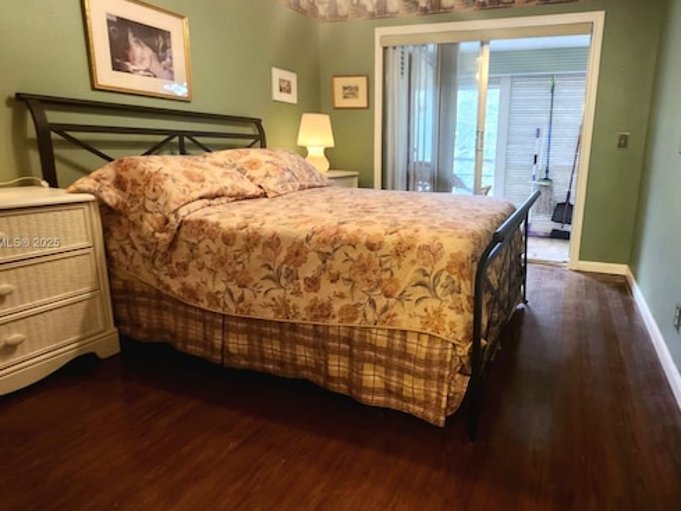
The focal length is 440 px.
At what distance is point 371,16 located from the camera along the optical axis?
13.4 feet

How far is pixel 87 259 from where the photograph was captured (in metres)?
1.97

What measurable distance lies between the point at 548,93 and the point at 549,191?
1.22 meters

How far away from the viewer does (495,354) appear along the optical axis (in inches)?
83.8

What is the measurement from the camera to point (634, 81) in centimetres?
346

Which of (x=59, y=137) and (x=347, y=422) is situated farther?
(x=59, y=137)

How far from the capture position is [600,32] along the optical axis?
3.47 metres

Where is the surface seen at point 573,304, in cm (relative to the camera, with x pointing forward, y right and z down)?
(301, 157, 33)

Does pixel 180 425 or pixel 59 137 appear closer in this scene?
pixel 180 425

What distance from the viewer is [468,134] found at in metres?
4.30

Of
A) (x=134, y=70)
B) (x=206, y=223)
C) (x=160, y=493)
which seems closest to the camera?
(x=160, y=493)

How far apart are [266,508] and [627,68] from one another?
396 cm

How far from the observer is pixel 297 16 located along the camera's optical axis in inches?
155

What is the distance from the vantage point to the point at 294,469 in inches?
56.4

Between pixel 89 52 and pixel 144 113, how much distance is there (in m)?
0.43

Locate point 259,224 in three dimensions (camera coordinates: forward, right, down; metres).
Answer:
(1.79, -0.34, -0.13)

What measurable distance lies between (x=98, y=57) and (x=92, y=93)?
199 mm

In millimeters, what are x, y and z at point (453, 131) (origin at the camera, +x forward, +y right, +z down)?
(4271, 1097, -1216)

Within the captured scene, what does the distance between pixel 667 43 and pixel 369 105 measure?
234 cm

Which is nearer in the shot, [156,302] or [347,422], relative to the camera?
[347,422]

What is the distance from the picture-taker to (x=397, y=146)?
4.37 m

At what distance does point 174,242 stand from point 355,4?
331 cm

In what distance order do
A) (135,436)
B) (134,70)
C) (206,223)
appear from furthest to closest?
(134,70)
(206,223)
(135,436)
